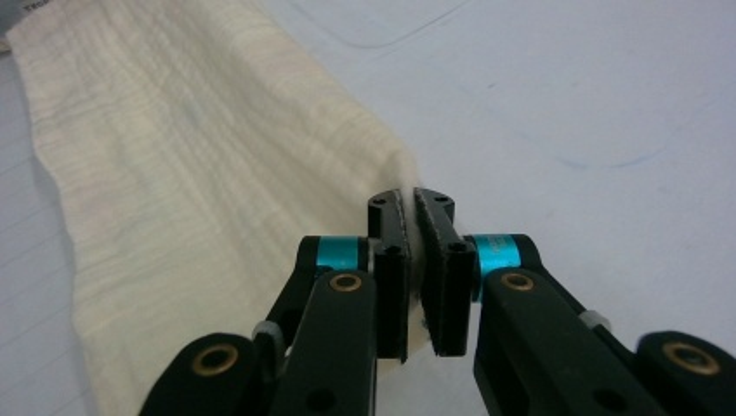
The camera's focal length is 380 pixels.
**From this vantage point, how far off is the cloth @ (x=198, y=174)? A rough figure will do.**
185 mm.

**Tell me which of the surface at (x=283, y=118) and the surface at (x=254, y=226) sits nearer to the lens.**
The surface at (x=254, y=226).

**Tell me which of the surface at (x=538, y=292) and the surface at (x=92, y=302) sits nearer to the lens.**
The surface at (x=538, y=292).

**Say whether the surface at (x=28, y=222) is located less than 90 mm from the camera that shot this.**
No.

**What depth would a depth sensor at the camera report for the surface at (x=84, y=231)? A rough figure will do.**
174 mm.

